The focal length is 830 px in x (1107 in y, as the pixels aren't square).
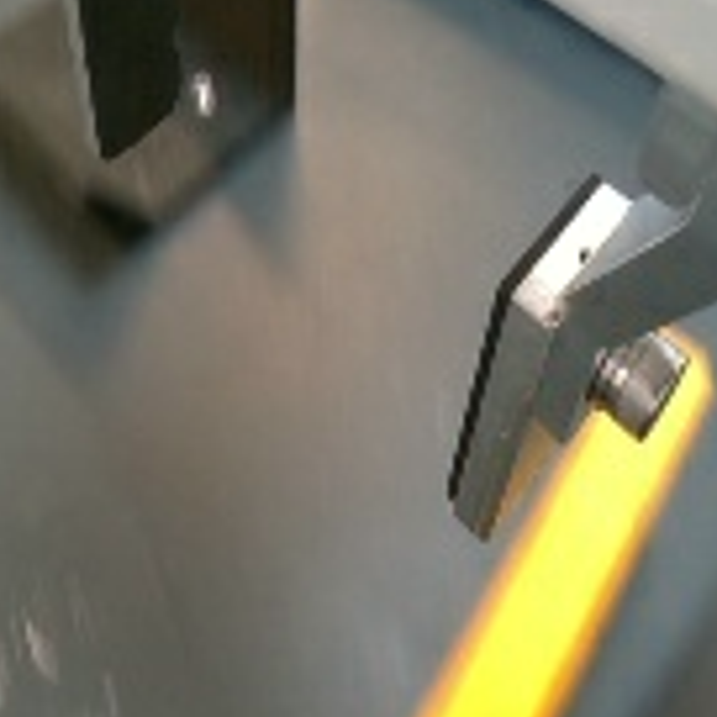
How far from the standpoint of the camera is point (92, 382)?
276mm

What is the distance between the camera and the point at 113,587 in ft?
0.787

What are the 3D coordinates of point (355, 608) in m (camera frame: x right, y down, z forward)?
(-0.001, 0.056, 0.244)

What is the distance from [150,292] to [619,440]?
16.7 cm

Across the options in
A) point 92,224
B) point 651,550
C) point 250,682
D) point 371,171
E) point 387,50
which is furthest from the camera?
point 387,50

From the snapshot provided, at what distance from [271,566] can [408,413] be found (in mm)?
63

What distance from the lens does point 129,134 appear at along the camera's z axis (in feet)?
0.509

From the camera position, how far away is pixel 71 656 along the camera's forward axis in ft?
0.750

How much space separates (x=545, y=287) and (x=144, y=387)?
192 millimetres

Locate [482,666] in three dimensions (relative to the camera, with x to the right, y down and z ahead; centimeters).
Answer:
(2.7, 5.1, 18.3)

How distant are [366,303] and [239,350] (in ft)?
0.159

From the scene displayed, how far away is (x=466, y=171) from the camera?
340 mm

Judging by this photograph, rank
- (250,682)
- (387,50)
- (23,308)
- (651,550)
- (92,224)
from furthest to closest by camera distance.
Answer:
(387,50) > (92,224) > (23,308) > (651,550) > (250,682)

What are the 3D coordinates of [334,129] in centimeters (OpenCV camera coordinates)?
(-1.1, -7.1, 34.6)

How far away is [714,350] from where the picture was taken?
30.4 centimetres

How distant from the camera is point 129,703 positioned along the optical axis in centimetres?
22.4

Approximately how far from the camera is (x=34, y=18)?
35.7 centimetres

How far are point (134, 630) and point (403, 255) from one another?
145 millimetres

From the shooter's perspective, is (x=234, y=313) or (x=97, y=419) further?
(x=234, y=313)

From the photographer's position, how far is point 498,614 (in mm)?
190

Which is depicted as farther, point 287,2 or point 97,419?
point 287,2

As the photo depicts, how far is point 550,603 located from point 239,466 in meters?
0.111
